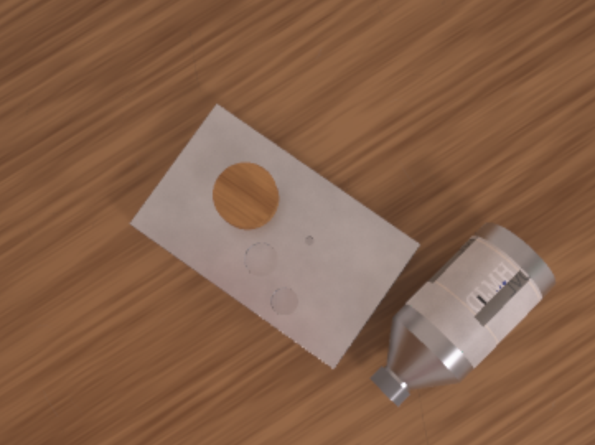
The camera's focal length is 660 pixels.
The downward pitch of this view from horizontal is 82°.
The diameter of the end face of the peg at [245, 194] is 5.0 cm.
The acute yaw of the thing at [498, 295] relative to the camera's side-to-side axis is 45°.
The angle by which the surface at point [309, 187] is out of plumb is 90°.
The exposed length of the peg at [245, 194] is 1.9 cm.
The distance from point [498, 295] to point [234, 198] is 20.8 cm.
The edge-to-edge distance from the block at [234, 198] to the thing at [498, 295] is 1.5 cm.
